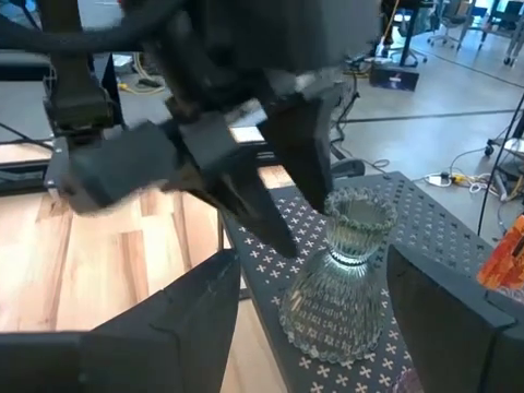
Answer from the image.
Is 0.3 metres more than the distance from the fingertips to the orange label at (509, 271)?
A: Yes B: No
A: Yes
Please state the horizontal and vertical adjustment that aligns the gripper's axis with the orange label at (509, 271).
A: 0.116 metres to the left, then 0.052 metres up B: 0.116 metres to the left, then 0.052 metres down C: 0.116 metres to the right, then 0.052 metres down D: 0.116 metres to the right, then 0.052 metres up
C: 0.116 metres to the right, then 0.052 metres down
